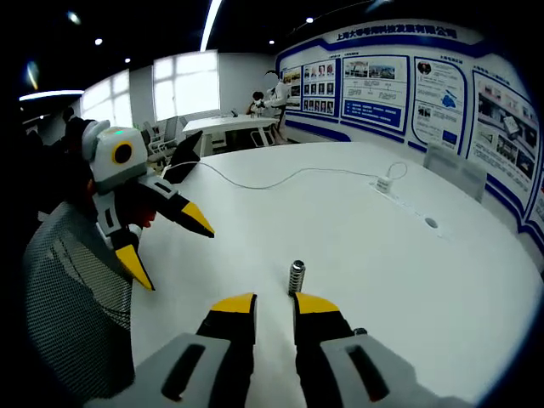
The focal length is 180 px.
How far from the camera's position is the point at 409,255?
24.0 cm

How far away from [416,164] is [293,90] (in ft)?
12.17

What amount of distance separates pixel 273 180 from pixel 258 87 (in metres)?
4.70

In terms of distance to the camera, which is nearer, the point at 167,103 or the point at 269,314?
the point at 269,314

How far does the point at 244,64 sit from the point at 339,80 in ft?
8.97

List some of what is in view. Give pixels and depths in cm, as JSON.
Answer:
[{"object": "spring", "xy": [296, 276], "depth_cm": 17.8}, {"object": "white table", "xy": [382, 256], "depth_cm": 24.6}]

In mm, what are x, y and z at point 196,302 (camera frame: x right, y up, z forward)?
(-98, -115, 186)

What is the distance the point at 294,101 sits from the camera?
3551 millimetres

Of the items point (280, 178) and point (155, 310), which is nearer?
point (155, 310)

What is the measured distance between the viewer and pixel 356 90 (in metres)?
2.00

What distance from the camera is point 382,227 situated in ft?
1.00

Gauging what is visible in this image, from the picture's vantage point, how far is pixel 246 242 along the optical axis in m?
0.28

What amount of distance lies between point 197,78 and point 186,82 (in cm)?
29.0

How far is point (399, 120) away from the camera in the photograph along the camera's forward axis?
1.60 meters

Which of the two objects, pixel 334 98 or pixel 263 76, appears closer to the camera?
pixel 334 98

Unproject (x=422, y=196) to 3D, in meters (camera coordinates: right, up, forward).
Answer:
(0.463, 0.042, 0.420)

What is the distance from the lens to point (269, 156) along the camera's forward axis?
25.58 inches

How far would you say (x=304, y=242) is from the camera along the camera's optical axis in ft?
0.92
